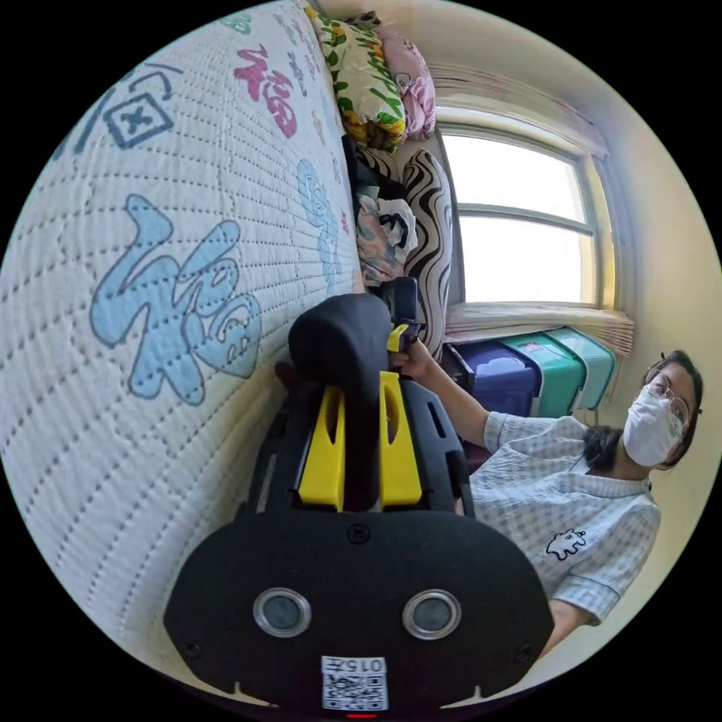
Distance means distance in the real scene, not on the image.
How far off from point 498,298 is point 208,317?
172.3 cm

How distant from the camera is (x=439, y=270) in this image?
0.68 m

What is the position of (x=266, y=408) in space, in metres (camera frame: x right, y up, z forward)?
(-0.055, -0.023, 0.111)

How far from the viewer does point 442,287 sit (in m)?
0.72

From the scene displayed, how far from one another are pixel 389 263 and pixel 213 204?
58.5 centimetres

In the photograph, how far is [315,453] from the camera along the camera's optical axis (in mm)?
74

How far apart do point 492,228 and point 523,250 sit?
0.30 meters

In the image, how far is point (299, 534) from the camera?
44 mm

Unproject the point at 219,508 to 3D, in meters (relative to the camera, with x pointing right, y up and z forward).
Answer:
(-0.060, -0.059, 0.064)

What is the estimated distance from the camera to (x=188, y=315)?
0.06 metres

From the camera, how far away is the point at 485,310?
1105 millimetres

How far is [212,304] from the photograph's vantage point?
0.240 ft

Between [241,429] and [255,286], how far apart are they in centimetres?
7.5

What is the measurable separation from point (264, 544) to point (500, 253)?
1.80 meters

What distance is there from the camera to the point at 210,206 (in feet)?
0.20

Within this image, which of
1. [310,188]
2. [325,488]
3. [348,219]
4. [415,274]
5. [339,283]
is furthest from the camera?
[415,274]

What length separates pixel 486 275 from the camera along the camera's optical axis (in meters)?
1.29

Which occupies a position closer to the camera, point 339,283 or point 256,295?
point 256,295

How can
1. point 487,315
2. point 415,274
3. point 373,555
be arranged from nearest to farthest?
point 373,555 → point 415,274 → point 487,315

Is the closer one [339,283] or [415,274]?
[339,283]

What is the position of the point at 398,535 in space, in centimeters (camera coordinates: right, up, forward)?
(0.9, -4.4, 4.5)

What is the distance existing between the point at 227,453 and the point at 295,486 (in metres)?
0.04

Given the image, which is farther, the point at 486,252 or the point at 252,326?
the point at 486,252
